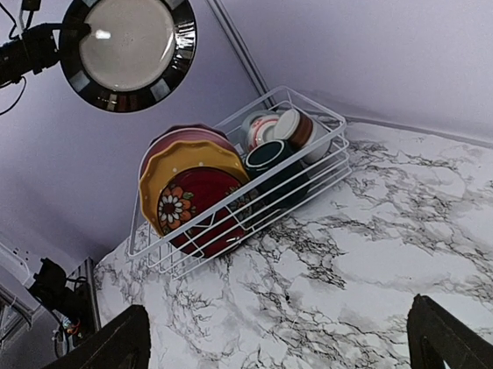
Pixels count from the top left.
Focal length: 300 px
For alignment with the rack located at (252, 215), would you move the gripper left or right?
Left.
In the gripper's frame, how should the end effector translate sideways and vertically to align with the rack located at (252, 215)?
Left: 4 centimetres, then down: 18 centimetres.
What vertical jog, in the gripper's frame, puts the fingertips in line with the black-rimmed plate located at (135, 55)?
Up: 6 centimetres.
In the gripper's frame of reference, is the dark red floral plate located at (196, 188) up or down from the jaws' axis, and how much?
Down: 15 centimetres.
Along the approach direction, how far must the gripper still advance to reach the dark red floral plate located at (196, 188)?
36 centimetres.
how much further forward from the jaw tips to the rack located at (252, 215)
33 centimetres.
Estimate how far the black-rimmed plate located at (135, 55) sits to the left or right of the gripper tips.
Left: 21 centimetres.
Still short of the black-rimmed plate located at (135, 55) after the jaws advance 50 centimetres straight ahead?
No.
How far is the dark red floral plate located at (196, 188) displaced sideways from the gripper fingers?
Left: 13 centimetres.
